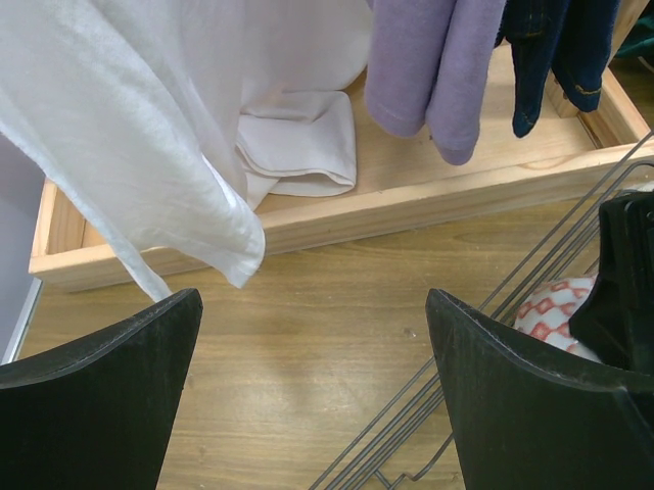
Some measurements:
Say the depth of the bowl located at column 552, row 311. [cm] 27.2
Which sits closer to the camera, the point at column 457, row 123 or the point at column 496, row 118, in this frame? point at column 457, row 123
Which is farther from the spot the photo was taken from, the point at column 638, row 134 or the point at column 519, row 55? point at column 638, row 134
the depth at the point at column 275, row 338 (cm)? 35.4
How far back from the point at column 147, row 244 is the point at column 359, row 336 along the optical axis (cm)? 11.3
